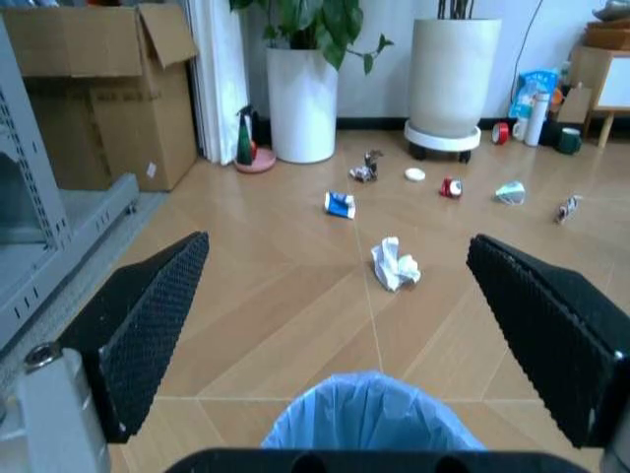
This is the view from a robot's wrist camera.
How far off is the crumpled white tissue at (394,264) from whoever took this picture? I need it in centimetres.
92.4
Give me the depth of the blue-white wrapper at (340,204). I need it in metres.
1.219
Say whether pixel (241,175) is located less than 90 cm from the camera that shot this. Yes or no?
no
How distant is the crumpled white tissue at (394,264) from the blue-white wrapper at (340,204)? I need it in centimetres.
35.8
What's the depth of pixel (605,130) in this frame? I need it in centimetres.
180.5
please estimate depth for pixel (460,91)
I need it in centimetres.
147.2
